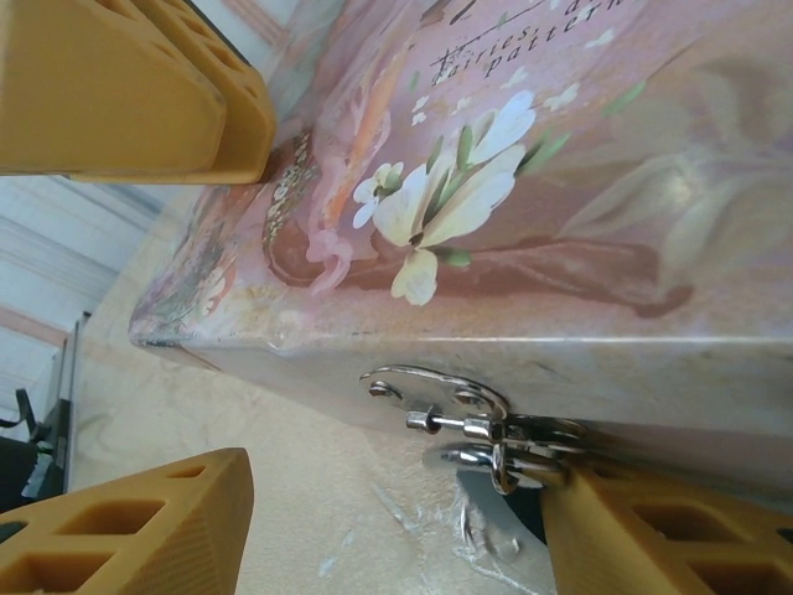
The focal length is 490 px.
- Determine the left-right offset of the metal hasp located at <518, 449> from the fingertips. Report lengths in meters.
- right 0.020m
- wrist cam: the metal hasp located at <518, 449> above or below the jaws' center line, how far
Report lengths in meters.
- up 0.013m
